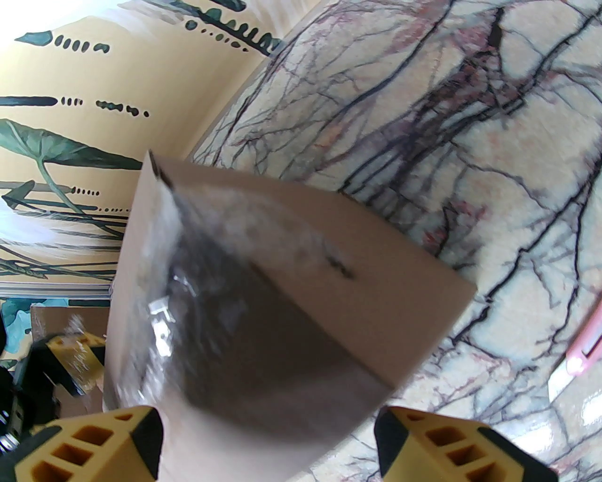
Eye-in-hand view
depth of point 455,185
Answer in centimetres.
About 18.5 centimetres.

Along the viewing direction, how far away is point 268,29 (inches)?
About 12.7 inches.

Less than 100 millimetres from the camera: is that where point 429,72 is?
Nope.

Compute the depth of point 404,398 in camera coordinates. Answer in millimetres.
About 201 millimetres.

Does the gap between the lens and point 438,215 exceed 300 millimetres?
Nope.

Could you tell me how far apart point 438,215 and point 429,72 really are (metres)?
About 0.115 metres.

